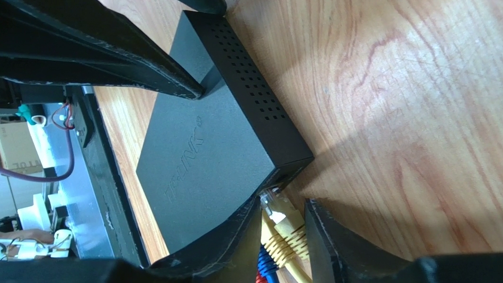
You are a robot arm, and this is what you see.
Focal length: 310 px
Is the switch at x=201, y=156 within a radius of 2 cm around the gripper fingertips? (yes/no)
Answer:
No.
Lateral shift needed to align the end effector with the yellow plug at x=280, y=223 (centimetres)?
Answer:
left: 0.3
